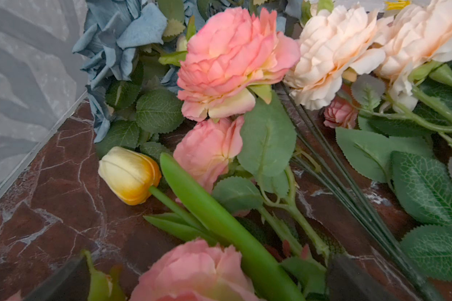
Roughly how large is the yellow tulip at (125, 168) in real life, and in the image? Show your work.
Real size ≈ 4.0 cm
Opposite edges: (109, 151), (150, 193)
Apparent size = sqrt((150 - 109)^2 + (193 - 151)^2) = 59 px
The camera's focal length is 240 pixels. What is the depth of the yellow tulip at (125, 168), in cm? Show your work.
Distance = focal length * real size / apparent size = 240 * 4.0 / 59 = 16.3 cm
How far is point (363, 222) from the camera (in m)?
0.150
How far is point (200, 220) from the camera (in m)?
0.128
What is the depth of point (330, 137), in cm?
21.6
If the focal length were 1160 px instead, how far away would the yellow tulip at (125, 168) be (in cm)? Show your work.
Distance = focal length * real size / apparent size = 1160 * 4.0 / 59 = 78.6 cm
